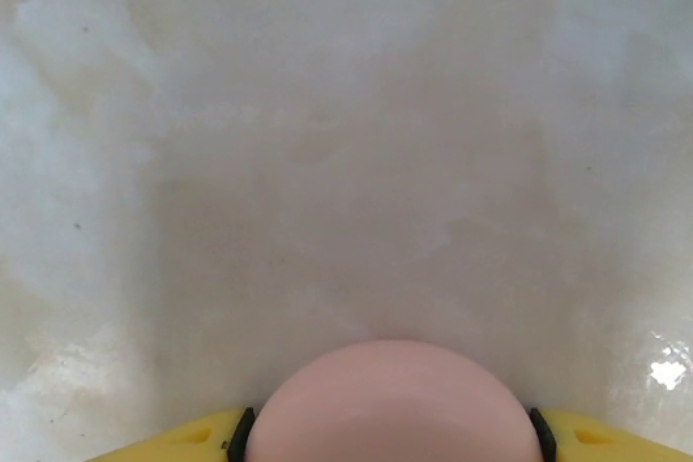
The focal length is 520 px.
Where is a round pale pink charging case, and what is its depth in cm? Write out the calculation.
Location: (394, 445)
Opposite edges: (248, 446), (538, 446)
Size in the image = 538 − 248 = 290 px
Actual size ≈ 4.4 cm
Depth = focal length × actual size ÷ size in the image = 520 × 4.4 ÷ 290 = 7.9 cm
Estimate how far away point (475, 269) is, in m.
0.085
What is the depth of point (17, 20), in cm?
7.6
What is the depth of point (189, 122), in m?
0.079
